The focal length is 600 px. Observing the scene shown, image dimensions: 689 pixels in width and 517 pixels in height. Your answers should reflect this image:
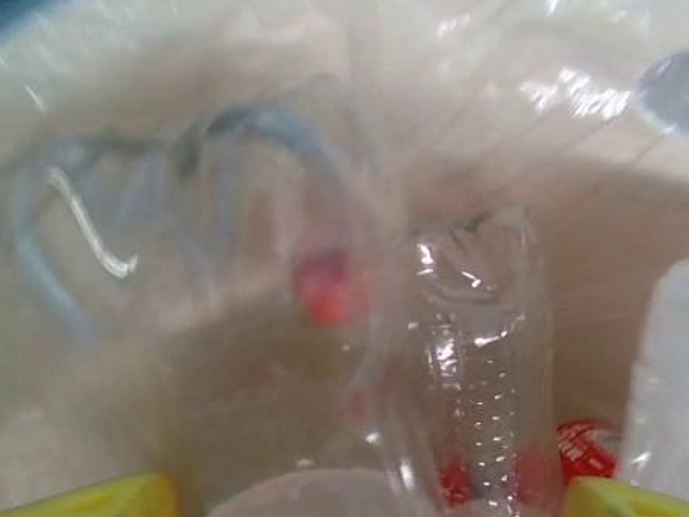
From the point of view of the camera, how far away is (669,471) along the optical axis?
126mm

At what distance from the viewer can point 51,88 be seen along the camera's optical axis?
0.108 m

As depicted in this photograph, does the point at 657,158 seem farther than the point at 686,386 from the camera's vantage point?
Yes

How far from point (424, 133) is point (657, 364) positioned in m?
0.079

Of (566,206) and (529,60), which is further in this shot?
(566,206)

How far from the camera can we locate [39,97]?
0.108 metres

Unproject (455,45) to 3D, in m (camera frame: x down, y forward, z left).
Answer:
(-0.047, 0.133, -0.024)

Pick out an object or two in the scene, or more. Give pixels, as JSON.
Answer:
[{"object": "clear bottle", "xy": [483, 412]}]

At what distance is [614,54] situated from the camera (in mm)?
134

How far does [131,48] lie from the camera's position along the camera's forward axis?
0.357 feet

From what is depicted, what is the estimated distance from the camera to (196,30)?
11.2 cm

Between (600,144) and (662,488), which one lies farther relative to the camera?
(600,144)

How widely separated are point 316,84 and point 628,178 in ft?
0.292

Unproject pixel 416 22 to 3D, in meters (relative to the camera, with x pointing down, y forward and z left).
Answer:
(-0.049, 0.126, -0.015)

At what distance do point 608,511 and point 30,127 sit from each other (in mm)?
113

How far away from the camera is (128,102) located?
0.383ft

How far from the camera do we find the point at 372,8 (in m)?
0.122

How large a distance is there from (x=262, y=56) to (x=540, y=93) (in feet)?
0.221
